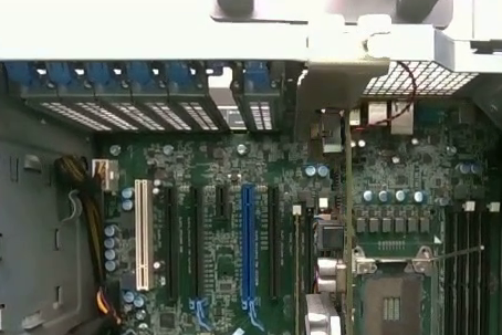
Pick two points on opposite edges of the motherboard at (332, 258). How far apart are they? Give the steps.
True span ≈ 30.9 cm
Endpoints: (107, 278), (488, 245)
Span in pixels = √((488 − 107)² + (278 − 245)²) = 382 px
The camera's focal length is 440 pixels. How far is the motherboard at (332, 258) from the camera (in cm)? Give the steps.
Depth = focal length × true span ÷ span in pixels = 440 × 30.9 ÷ 382 = 35.6 cm
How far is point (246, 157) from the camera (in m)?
0.349
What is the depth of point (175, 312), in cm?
34.9
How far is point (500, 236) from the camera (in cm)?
35.8
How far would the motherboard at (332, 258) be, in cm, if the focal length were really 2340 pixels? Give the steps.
Depth = focal length × true span ÷ span in pixels = 2340 × 30.9 ÷ 382 = 189.3 cm
